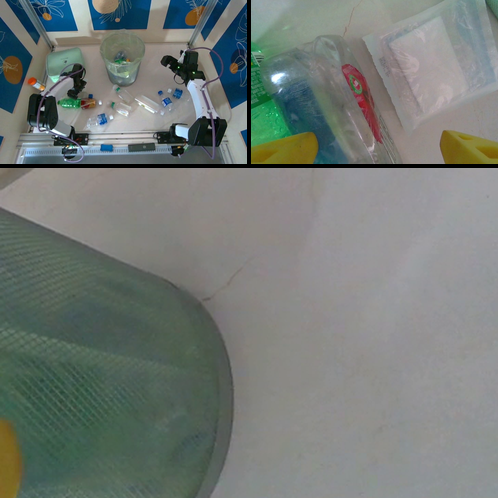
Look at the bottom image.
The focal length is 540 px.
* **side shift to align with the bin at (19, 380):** Left by 11.6 cm
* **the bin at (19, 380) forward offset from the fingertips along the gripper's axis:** 11.6 cm
